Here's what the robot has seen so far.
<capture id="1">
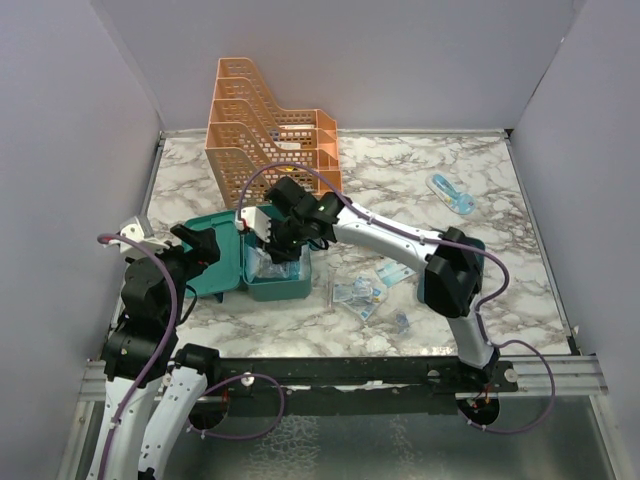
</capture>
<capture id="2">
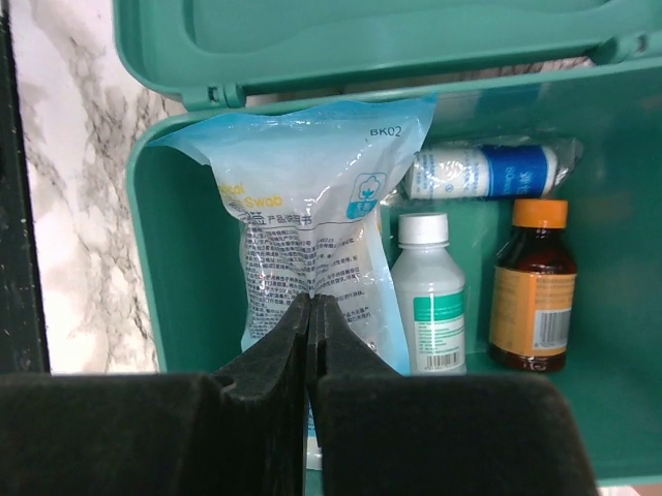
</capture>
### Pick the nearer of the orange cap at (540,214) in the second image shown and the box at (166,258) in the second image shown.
box

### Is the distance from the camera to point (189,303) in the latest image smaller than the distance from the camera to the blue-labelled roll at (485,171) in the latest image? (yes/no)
Yes

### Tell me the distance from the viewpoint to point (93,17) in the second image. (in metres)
0.25

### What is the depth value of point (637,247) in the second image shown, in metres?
0.19

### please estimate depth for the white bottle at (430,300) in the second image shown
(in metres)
0.22

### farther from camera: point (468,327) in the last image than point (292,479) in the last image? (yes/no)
Yes

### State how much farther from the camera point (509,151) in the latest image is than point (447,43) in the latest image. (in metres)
0.08

